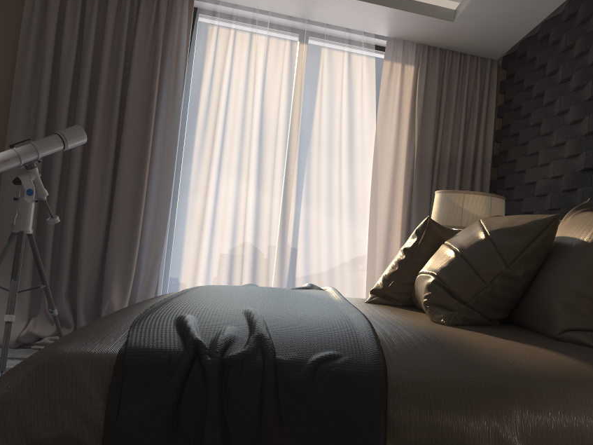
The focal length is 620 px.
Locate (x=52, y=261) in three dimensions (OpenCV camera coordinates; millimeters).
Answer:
(-1588, 259, 4299)

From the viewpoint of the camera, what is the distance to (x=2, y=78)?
4380 millimetres

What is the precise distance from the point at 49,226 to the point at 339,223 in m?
1.96

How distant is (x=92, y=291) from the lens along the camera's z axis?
13.9 feet

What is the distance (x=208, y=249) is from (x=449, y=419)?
134 inches

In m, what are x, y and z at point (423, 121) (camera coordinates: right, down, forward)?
(1.01, -0.80, 4.82)

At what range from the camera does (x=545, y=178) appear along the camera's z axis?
378 centimetres

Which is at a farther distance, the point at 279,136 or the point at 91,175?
the point at 279,136

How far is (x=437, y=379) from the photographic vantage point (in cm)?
136

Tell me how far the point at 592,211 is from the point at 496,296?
1.44ft

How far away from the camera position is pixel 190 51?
14.8 ft

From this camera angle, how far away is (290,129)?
15.2 ft

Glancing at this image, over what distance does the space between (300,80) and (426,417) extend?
365 centimetres

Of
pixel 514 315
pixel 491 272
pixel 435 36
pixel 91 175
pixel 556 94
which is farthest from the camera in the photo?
pixel 435 36

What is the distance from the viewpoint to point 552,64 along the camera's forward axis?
377cm

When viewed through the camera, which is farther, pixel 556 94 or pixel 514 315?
pixel 556 94

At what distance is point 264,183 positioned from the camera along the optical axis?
4.56m

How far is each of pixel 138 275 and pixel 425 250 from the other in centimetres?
256

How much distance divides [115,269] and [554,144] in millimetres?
2922

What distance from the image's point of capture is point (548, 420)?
1312mm

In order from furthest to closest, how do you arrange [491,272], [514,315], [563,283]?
1. [514,315]
2. [491,272]
3. [563,283]

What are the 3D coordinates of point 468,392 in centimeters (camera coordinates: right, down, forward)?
(38, 38, 134)

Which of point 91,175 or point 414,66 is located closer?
point 91,175
